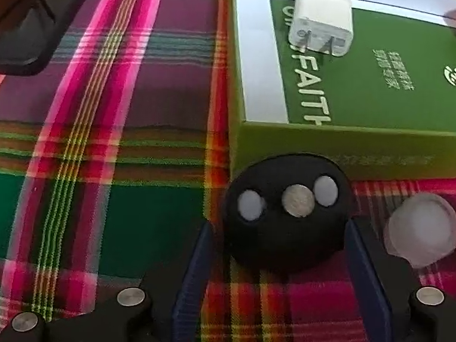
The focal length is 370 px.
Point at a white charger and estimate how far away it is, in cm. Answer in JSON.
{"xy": [321, 25], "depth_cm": 18.3}
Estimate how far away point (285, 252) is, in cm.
11.1
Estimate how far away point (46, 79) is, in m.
0.154
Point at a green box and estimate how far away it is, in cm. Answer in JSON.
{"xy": [407, 106], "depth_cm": 18.5}
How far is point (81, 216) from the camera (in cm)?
12.0
